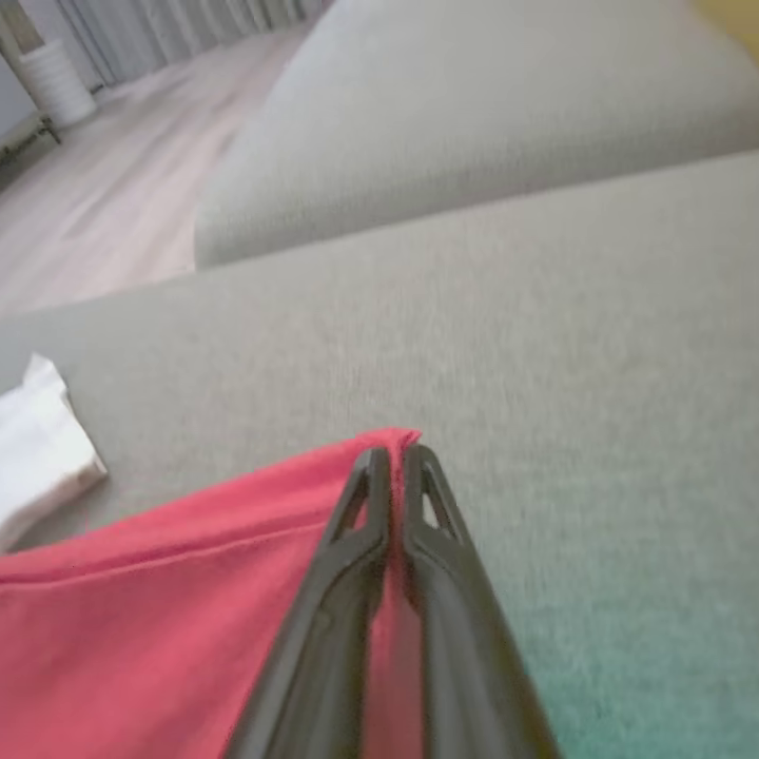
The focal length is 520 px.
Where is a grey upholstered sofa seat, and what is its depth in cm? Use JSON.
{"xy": [452, 103], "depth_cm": 46.0}
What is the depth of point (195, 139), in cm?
189.2
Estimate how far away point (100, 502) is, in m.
0.204
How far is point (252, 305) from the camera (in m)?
0.282
